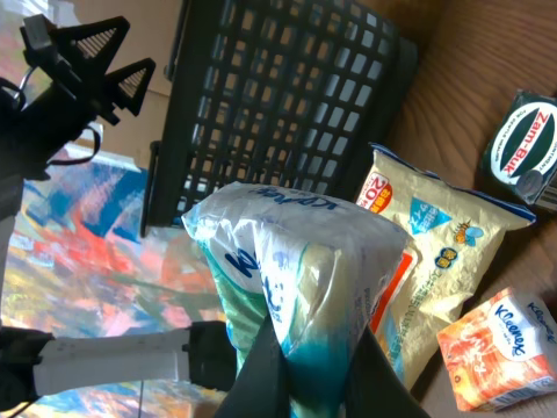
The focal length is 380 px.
Order the packet at pixel (297, 261) and the spot at (143, 155) by distance to the camera: which is closest? From the camera's viewpoint, the closer of the packet at pixel (297, 261) and the spot at (143, 155) is the packet at pixel (297, 261).
Order the spot at (427, 352) and the spot at (203, 93) by distance to the camera: which is closest? From the camera's viewpoint, the closer of the spot at (427, 352) and the spot at (203, 93) is the spot at (427, 352).
Order the spot at (16, 131) and the spot at (510, 67) by distance to the camera: which is closest? From the camera's viewpoint, the closer of the spot at (16, 131) and the spot at (510, 67) is the spot at (510, 67).
